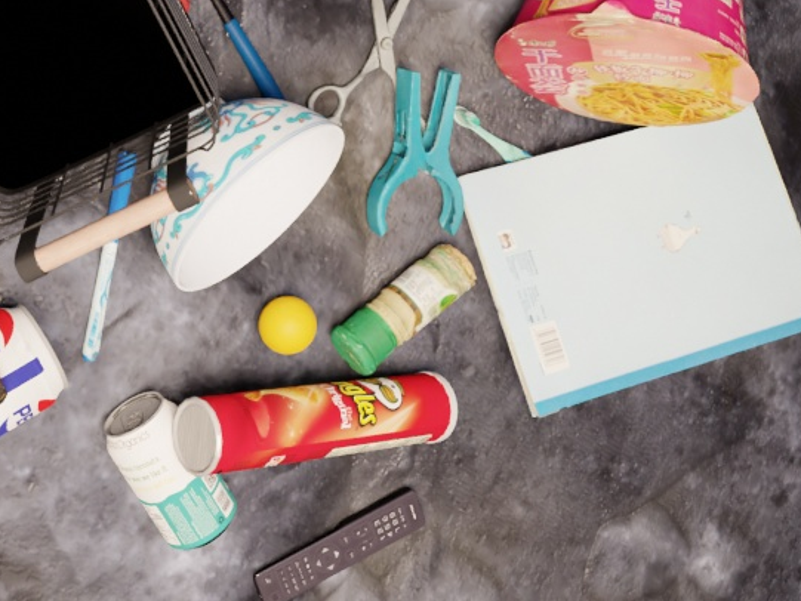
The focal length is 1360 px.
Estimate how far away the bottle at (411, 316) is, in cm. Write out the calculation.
Edge pixels: (342, 359), (465, 254)
True span parallel to the image plane ≈ 11.6 cm
Span in the image = √((465 - 342)² + (359 - 254)²) = 162 px
Depth = focal length × true span / span in the image = 1360 × 11.6 / 162 = 97.4 cm
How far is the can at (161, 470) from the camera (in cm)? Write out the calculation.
Edge pixels: (123, 400), (213, 541)
True span parallel to the image plane ≈ 11.2 cm
Span in the image = √((213 - 123)² + (541 - 400)²) = 167 px
Depth = focal length × true span / span in the image = 1360 × 11.2 / 167 = 91.2 cm
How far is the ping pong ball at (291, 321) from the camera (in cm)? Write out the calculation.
Edge pixels: (256, 325), (318, 325)
True span parallel to the image plane ≈ 4.3 cm
Span in the image = 318 - 256 = 62 px
Depth = focal length × true span / span in the image = 1360 × 4.3 / 62 = 94.3 cm
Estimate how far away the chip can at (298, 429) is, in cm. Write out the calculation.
Edge pixels: (175, 439), (457, 406)
True span parallel to the image plane ≈ 19.3 cm
Span in the image = √((457 - 175)² + (439 - 406)²) = 284 px
Depth = focal length × true span / span in the image = 1360 × 19.3 / 284 = 92.4 cm
